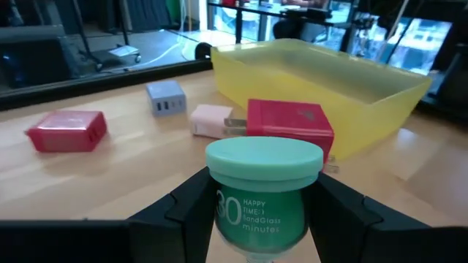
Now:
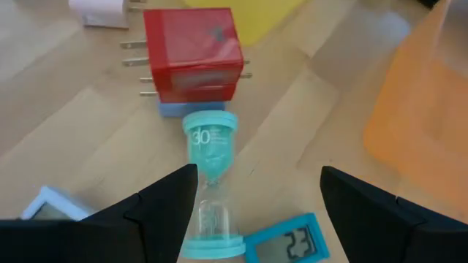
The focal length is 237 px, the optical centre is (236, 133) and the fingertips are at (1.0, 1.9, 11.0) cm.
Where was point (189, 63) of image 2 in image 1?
[282, 128]
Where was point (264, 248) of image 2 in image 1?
out of view
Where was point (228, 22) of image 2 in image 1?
[319, 112]
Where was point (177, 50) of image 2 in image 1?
[272, 120]
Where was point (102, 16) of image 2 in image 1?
[208, 125]
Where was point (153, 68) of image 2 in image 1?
[249, 129]
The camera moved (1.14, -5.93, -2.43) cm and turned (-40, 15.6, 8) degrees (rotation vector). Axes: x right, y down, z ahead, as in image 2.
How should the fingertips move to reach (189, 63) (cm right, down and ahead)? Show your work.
Match in image 1: (282, 128)
Lens distortion: small
Corrected for the turn = (282, 128) rotated by (40, -15.6, -8) degrees = (202, -77)
Disparity in y = -77 − 63 = -140 px
Pixels from centre = -77 − 133 = -210 px
Depth = (focal length × move down − pixels from centre × move ahead) / disparity = (237 × (-5.93) − (-210) × (-2.43)) / (-140) = (-1405.41 − 510.3) / (-140) = -1915.71 / (-140) = 13.7 cm
Right of the camera = (x − centre x) × depth / focal length = (189 − 236) × 13.7 / 237 = -2.7 cm
Down from the camera = (y − centre y) × depth / focal length = (63 − 133) × 13.7 / 237 = -4.0 cm
Offset = (right, down, depth) − fingertips = (-2.7, -4.0, 13.7) − (1.0, 1.9, 11.0) = (-3.7, -5.9, 2.7) cm
Would closing now pinch that exact spot? no
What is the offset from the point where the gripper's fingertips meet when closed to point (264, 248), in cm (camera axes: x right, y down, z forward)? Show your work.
Match in image 1: out of view, so can't triangulate
Estimated depth ≈ 17.6 cm
Right of the camera = (x − centre x) × depth / focal length = (264 − 236) × 17.6 / 237 = 2.1 cm
Down from the camera = (y − centre y) × depth / focal length = (248 − 133) × 17.6 / 237 = 8.5 cm
Offset = (right, down, depth) − fingertips = (2.1, 8.5, 17.6) − (1.0, 1.9, 11.0) = (1.1, 6.6, 6.6) cm
Would closing now pinch that exact spot? no
